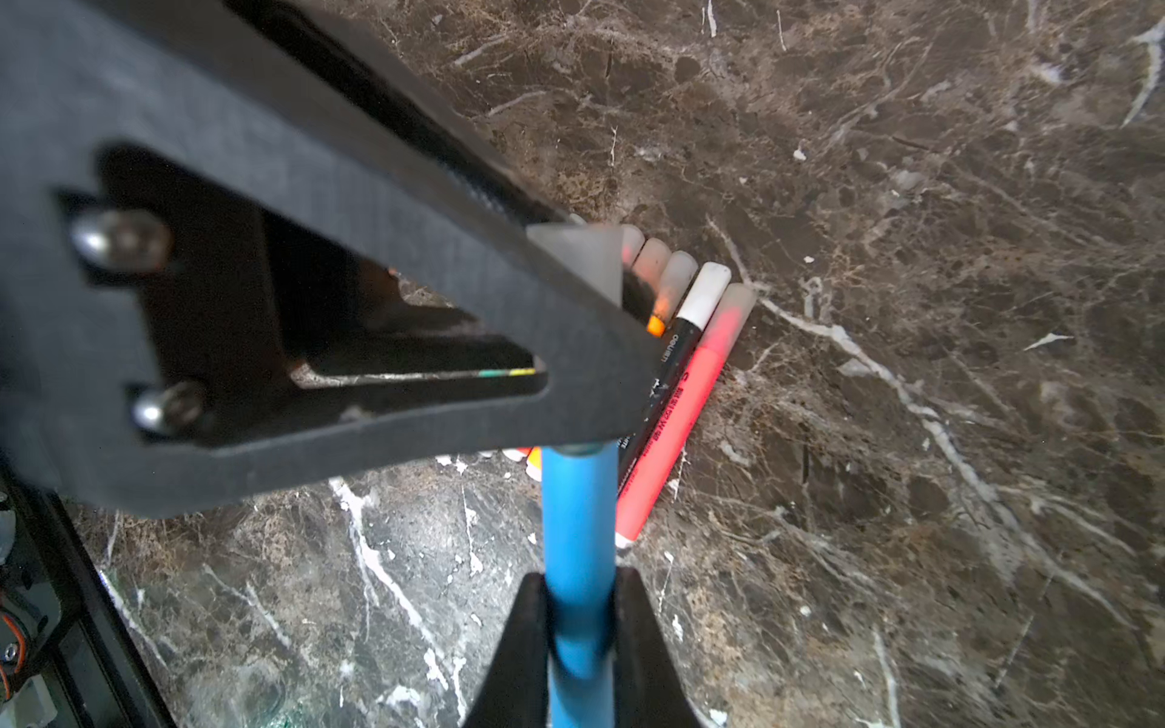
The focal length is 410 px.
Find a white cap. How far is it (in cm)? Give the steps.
Position in the image: (713, 276)
Endpoints: (690, 321), (721, 264)
Size in pixels = √((721 − 690)² + (321 − 264)²) = 65 px
Real size ≈ 3.1 cm
Depth = focal length × real size / size in pixels = 410 × 3.1 / 65 = 19.6 cm
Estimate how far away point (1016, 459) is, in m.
0.174
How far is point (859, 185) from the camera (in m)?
0.211
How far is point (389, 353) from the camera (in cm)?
9.4
